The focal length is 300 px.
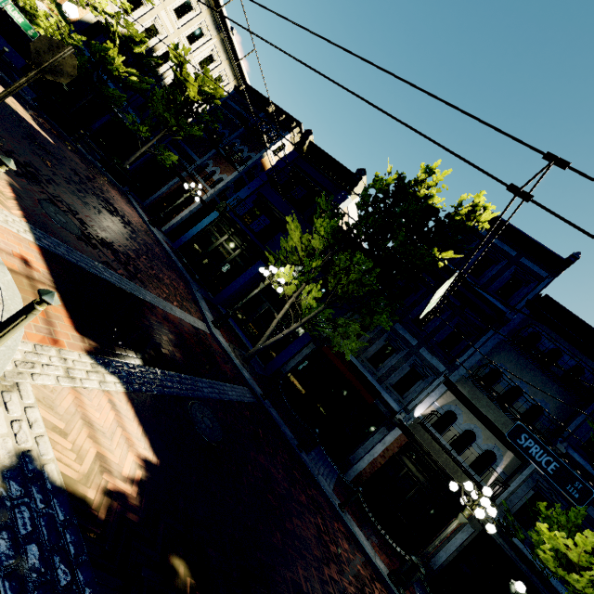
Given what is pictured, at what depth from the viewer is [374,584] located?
7.21 metres

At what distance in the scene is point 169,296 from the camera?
10023mm

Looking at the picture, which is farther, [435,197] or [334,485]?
[435,197]

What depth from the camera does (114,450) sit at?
3.38 meters

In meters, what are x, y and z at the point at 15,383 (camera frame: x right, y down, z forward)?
(-2.76, 0.85, 2.91)

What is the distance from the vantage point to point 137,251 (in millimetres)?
10789

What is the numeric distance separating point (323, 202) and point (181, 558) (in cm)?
1181

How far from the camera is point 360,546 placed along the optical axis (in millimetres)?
8031

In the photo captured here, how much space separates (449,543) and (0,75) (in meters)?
25.0

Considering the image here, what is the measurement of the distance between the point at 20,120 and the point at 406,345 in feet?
56.6

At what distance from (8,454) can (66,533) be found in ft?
2.59

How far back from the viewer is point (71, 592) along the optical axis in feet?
6.96

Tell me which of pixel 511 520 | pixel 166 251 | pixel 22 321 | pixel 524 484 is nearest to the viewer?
pixel 22 321

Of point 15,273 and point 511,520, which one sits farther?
point 511,520

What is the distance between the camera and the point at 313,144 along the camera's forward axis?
62.1 feet

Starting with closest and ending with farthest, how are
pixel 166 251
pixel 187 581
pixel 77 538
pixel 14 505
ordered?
pixel 14 505
pixel 77 538
pixel 187 581
pixel 166 251

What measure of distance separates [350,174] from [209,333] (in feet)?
41.4

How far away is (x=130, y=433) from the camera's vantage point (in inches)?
149

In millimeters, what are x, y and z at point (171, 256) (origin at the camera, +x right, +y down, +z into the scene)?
(-6457, -2073, 15250)

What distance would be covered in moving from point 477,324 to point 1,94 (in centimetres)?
1677

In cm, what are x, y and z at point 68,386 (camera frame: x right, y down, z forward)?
(-267, 104, 346)

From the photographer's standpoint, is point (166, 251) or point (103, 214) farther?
point (166, 251)

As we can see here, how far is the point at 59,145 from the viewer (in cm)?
1235
